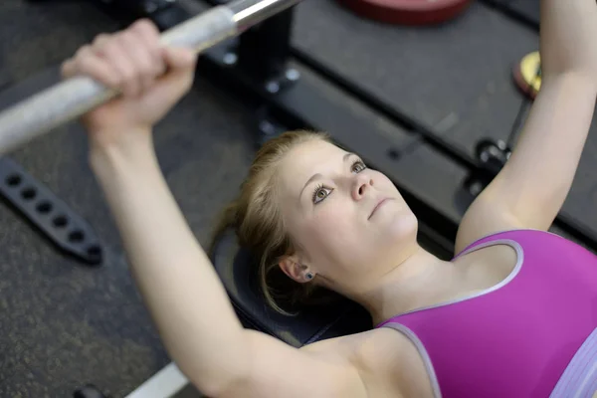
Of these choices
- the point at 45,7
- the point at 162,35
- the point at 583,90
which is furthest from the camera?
the point at 45,7

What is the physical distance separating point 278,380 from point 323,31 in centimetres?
179

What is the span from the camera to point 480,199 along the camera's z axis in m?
1.14

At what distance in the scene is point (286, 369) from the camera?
83cm

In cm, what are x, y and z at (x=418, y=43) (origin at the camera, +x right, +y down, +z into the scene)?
(45, -58, 236)

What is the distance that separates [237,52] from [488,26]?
42.3 inches

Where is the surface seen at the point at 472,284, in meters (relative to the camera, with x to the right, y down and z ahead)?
(0.28, 0.14, 1.00)

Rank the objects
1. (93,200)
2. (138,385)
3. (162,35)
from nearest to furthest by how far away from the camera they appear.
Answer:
(162,35) < (138,385) < (93,200)

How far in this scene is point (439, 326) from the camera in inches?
36.5

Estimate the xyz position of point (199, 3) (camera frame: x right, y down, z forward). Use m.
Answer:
(-0.37, -0.73, 2.37)

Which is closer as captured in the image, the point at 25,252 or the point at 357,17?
the point at 25,252

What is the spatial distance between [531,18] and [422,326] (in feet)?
5.40

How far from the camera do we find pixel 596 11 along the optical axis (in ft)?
3.59

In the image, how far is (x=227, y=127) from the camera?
2.00m

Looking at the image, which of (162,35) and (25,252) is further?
(25,252)

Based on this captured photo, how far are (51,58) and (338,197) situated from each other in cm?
146

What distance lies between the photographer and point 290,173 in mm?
1066

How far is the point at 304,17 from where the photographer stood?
7.97 ft

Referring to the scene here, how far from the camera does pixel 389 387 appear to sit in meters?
0.93

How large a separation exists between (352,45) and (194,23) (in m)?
1.68

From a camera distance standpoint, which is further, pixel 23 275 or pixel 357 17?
pixel 357 17

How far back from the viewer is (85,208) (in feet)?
5.72

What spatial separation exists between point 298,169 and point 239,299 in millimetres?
256
